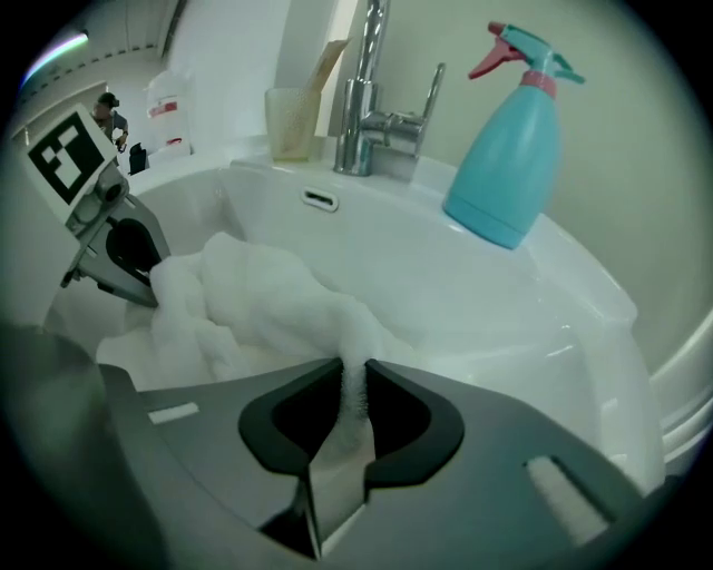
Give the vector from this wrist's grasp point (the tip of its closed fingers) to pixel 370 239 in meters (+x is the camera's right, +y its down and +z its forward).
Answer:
(0.022, -0.094, 0.069)

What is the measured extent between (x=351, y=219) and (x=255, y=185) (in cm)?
18.0

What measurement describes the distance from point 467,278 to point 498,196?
0.080 m

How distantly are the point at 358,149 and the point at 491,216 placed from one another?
166mm

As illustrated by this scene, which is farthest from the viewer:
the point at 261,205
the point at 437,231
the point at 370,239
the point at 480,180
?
the point at 261,205

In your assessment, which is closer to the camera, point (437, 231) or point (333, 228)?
point (437, 231)

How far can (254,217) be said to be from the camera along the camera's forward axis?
24.3 cm

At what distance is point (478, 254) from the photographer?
0.132m

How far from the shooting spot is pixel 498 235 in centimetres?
12.0

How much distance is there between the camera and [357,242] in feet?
0.601

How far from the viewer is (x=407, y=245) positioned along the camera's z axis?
0.159 metres

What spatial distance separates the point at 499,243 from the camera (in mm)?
124

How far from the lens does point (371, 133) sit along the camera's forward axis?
6.18 inches

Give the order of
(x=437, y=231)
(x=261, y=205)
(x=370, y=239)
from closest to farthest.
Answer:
(x=437, y=231)
(x=370, y=239)
(x=261, y=205)

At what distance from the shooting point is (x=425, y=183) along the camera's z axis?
0.196 meters

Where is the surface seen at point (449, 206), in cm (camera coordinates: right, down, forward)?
(8.6, -6.7, 13.7)

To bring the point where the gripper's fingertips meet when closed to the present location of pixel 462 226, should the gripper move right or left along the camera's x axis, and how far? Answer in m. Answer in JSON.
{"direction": "right", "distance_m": 0.103}

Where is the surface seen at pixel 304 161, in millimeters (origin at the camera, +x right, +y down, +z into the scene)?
(-80, -179, 222)

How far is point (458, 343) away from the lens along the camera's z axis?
181 millimetres

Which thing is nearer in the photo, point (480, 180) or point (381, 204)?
point (480, 180)

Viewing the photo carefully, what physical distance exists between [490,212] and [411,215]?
0.229ft

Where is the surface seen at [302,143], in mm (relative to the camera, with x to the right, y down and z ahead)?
(-81, -203, 204)

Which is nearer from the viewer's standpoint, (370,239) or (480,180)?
(480,180)

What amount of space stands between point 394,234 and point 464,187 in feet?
0.249

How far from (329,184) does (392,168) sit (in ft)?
0.303

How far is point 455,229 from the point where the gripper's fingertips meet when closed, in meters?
0.137
